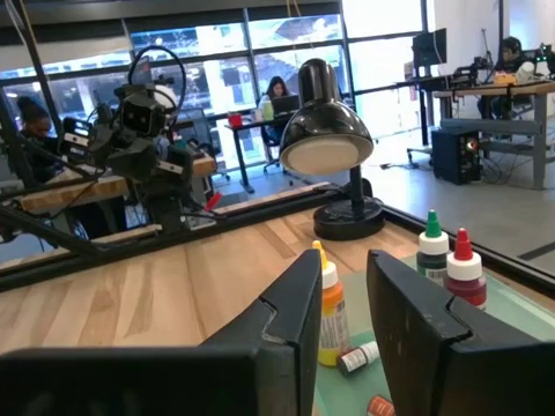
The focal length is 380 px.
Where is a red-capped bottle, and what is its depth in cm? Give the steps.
Pixel: (464, 282)
Endpoints: (448, 268), (481, 268)
Span in the image = 481 - 448 = 33 px
Real span ≈ 2.6 cm
Depth = focal length · real span / span in the image = 380 · 2.6 / 33 = 29.9 cm
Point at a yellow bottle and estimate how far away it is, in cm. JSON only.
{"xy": [333, 328], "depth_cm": 34.0}
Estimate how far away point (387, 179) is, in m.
3.89
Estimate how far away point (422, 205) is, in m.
3.16
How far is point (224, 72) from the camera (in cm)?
399.5
